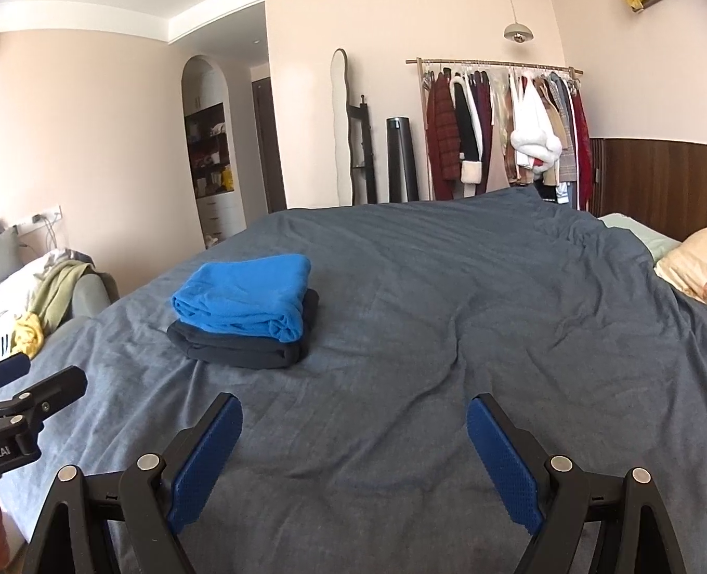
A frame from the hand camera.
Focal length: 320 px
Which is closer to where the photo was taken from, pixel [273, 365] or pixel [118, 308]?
Pixel [273, 365] is nearer the lens.
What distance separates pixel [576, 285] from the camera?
The depth is 585 mm.
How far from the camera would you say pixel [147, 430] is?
Somewhere near 350 mm.
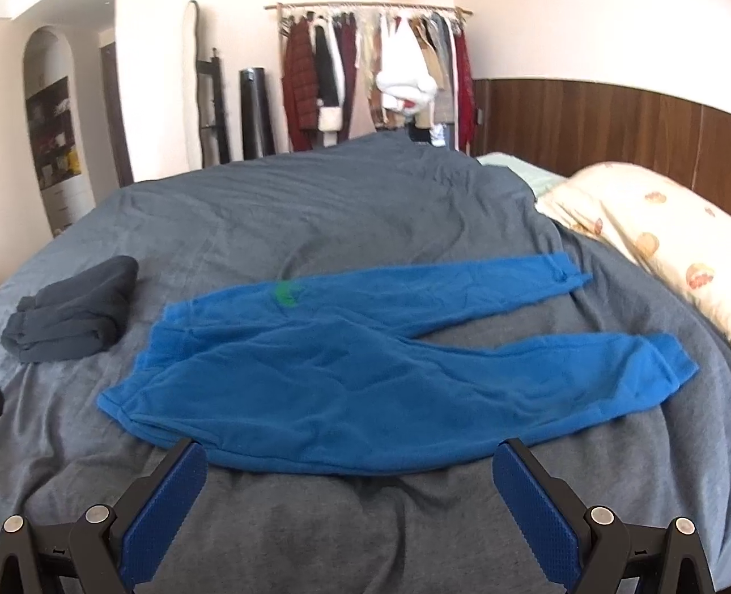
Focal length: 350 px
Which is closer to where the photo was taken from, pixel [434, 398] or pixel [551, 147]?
Pixel [434, 398] is nearer the lens.
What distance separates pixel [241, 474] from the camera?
The depth is 247 mm.
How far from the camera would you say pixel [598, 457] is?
Somewhere near 211 mm.
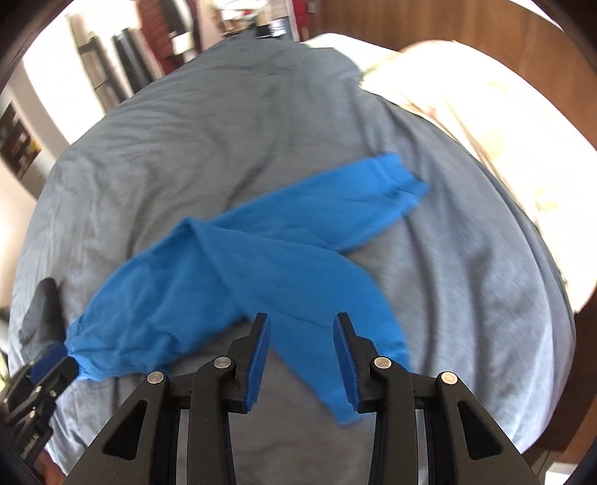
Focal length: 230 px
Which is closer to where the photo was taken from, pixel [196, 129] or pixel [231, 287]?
Pixel [231, 287] is nearer the lens.
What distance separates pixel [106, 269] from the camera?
The depth is 317 mm.
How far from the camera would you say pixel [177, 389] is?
Somewhere near 63 mm.
